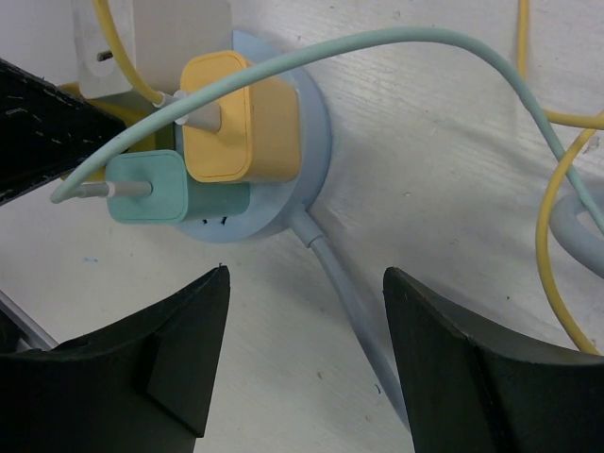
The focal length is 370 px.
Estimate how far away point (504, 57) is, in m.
0.149
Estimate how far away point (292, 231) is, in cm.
19.6
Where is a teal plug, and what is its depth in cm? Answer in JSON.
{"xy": [179, 198], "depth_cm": 13.3}
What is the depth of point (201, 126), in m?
0.117
